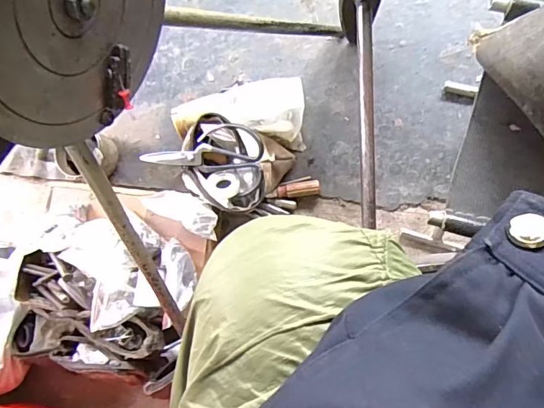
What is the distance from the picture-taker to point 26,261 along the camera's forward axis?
59.6cm

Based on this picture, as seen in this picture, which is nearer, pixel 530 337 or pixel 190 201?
pixel 530 337

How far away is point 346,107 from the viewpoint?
2.222 ft

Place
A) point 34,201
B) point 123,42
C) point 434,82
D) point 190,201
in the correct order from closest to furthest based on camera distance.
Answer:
1. point 123,42
2. point 190,201
3. point 434,82
4. point 34,201

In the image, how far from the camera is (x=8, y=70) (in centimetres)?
24.5

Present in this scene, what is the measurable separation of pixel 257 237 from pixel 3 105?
15.3 centimetres

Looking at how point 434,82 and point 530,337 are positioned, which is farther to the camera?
point 434,82

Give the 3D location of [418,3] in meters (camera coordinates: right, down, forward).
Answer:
(0.218, -0.297, 0.685)

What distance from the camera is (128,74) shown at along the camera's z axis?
1.055 ft

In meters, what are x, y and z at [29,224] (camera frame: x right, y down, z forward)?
(-0.396, 0.034, 0.752)

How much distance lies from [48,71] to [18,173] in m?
0.54

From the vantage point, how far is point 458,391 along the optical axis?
6.10 inches

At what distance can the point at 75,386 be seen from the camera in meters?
0.68

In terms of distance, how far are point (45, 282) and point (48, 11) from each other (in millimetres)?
443

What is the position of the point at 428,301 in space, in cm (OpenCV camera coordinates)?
(7.0, 4.3, 19.8)

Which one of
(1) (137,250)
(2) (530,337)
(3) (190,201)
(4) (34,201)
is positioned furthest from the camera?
(4) (34,201)

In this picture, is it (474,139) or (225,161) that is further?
(225,161)

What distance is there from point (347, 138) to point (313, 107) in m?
0.07

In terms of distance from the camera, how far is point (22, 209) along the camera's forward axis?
74.7 cm

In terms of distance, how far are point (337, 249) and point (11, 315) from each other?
0.55 metres

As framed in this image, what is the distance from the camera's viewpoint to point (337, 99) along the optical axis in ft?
2.23

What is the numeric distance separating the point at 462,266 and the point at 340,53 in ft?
1.82

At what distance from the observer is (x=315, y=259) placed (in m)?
0.25
